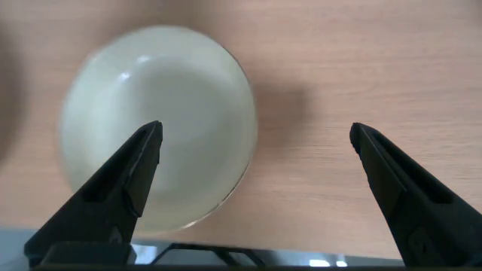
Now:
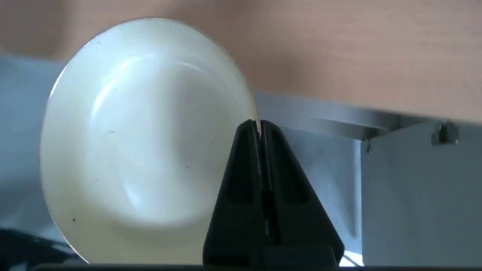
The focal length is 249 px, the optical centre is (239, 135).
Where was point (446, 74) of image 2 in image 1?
[456, 174]
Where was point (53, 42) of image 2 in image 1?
out of view
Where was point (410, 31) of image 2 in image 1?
[403, 121]
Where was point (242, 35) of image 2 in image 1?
[196, 143]
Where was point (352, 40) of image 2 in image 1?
[338, 138]
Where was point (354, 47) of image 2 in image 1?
[342, 148]
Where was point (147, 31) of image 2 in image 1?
moved
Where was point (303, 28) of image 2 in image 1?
[275, 128]
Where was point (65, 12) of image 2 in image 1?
out of view
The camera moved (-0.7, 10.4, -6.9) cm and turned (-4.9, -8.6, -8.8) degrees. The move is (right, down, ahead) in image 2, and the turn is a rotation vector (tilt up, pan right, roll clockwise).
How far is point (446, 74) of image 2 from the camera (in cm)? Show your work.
Match in image 1: (456, 174)
Lens distortion: small
Without the rotation = (456, 174) rotated by (4.9, 8.6, 8.8) degrees = (519, 197)
Disparity in y = 197 - 74 = 123 px
Pixels from centre = 197 - 135 = 62 px
Depth = (focal length * move down - pixels from centre * move ahead) / disparity = (249 * 10.4 - 62 * (-6.9)) / 123 = (2589.6 - (-427.8)) / 123 = 3017.4 / 123 = 24.5 cm
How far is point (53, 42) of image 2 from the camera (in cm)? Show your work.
Match in image 1: out of view, so can't triangulate
Depth ≈ 35.7 cm
